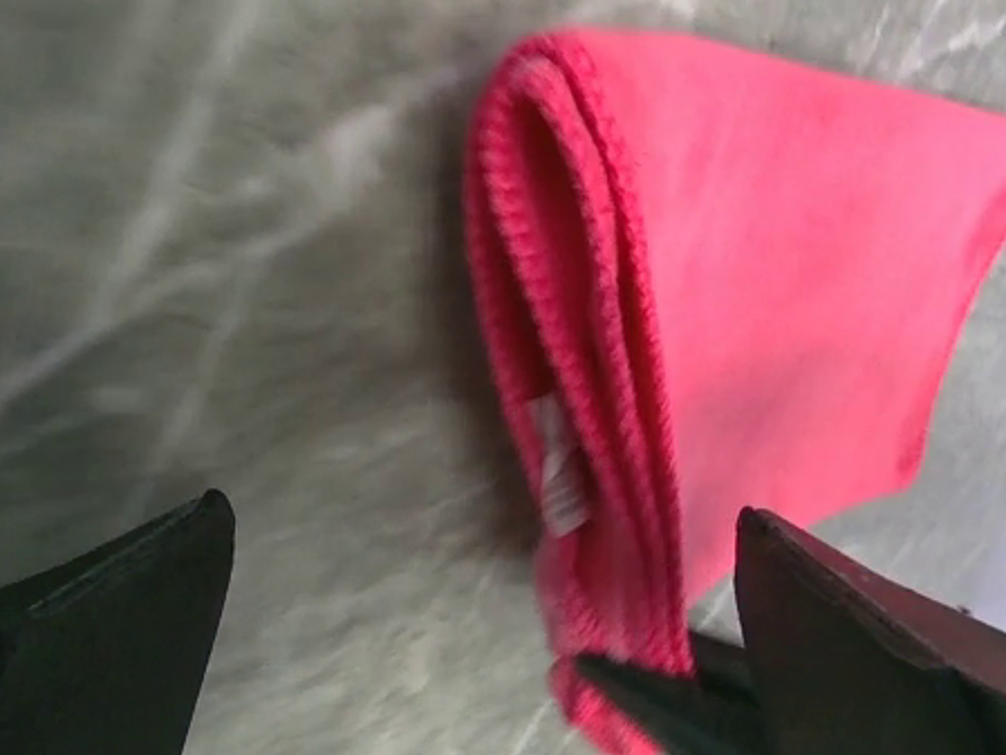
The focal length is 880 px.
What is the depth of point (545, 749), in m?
0.300
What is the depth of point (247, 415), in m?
0.157
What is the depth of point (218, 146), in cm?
13.2
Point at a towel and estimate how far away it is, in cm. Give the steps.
Location: (733, 245)
Endpoints: (603, 752), (777, 58)
Size in the image = √((777 - 603)² + (752 - 58)²) = 715 px
True size ≈ 16.3 cm
Distance from the camera = focal length · true size / size in the image = 880 · 16.3 / 715 = 20.1 cm
